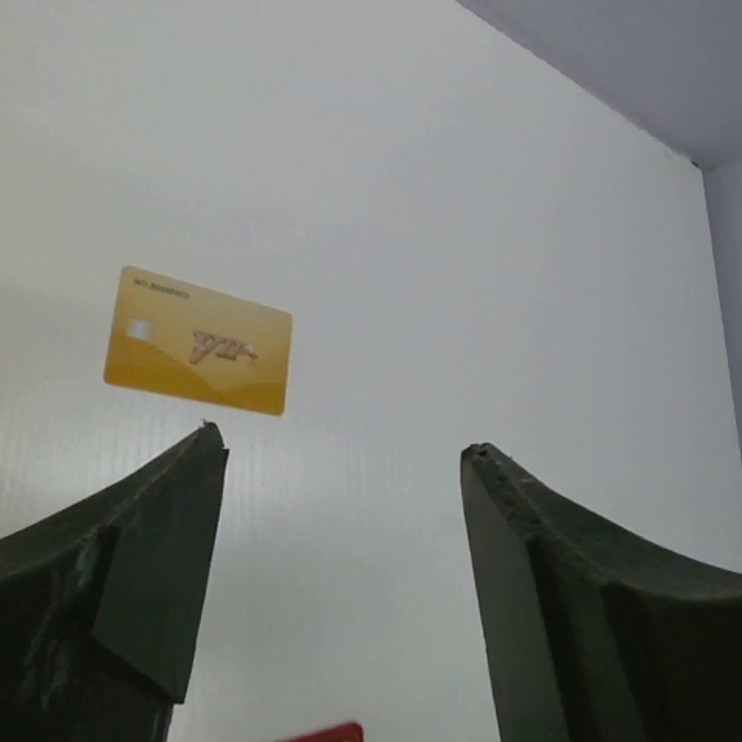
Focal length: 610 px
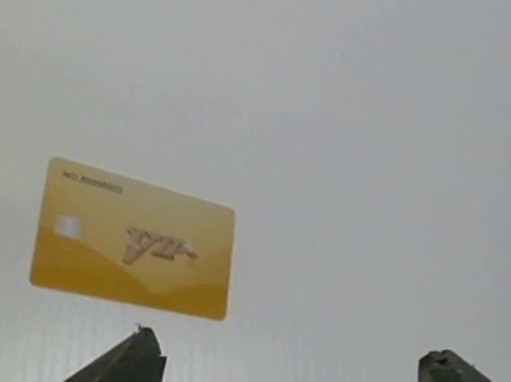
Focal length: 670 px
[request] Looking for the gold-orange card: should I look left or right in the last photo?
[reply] Left.
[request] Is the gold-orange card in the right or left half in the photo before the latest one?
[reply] Left.
